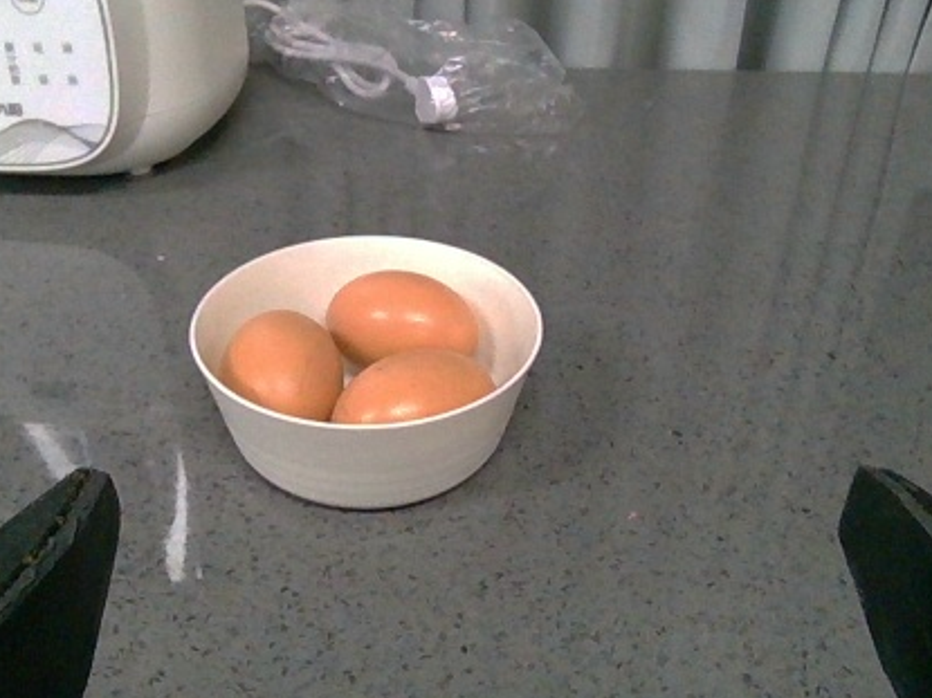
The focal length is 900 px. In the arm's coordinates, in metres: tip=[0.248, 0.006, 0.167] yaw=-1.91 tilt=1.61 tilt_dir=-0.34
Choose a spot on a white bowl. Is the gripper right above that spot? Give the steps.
White bowl: at (367, 441)
Going straight down, the gripper lands: below the picture
Gap right in the picture: about -0.018 m
Gap up in the picture: about 0.134 m
Picture right, in the arm's axes = (cos(yaw), sin(yaw)) = (cos(-1.91), sin(-1.91)) = (-0.333, -0.943)
Picture up, in the arm's axes = (-sin(yaw), cos(yaw)) = (0.943, -0.333)
Move = gap right * picture right + gap up * picture up = -0.018 * (-0.333, -0.943) + 0.134 * (0.943, -0.333) = (0.132, -0.028) m
New position = tip + move = (0.248, 0.006) + (0.132, -0.028) = (0.380, -0.022) m
Length of the move = sqrt(0.132^2 + (-0.028)^2) = 0.135 m
Lined up (within 0.02 m)? 0.135 >= 0.02, so no
